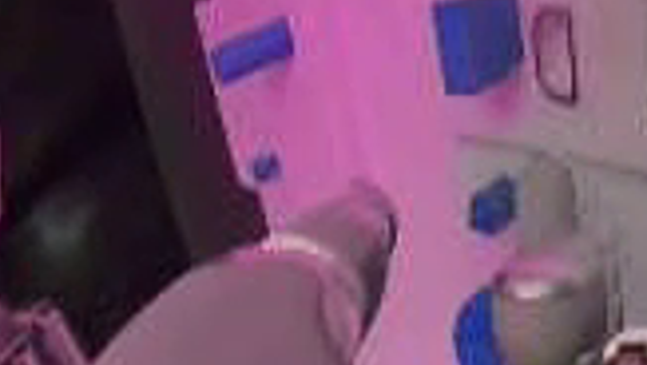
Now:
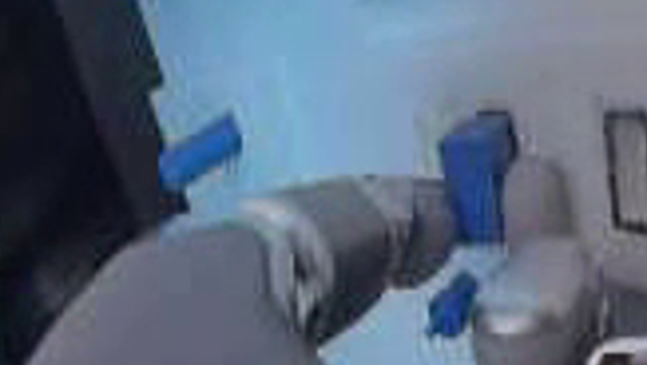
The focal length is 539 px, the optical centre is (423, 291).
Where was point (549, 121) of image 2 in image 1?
[604, 20]
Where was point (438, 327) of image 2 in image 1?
[475, 218]
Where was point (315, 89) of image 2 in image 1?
out of view
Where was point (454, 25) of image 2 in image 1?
out of view
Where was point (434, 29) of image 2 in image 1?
out of view
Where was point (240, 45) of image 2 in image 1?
out of view
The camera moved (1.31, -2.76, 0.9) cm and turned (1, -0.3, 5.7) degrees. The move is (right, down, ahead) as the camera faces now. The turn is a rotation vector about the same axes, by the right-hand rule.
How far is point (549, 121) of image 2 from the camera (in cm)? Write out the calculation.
Same point in image 1: (604, 20)
Lens distortion: too large to triangulate
Depth: about 12.3 cm
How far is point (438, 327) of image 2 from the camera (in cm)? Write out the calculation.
Same point in image 1: (475, 218)
Lens distortion: too large to triangulate
Depth: about 17.8 cm
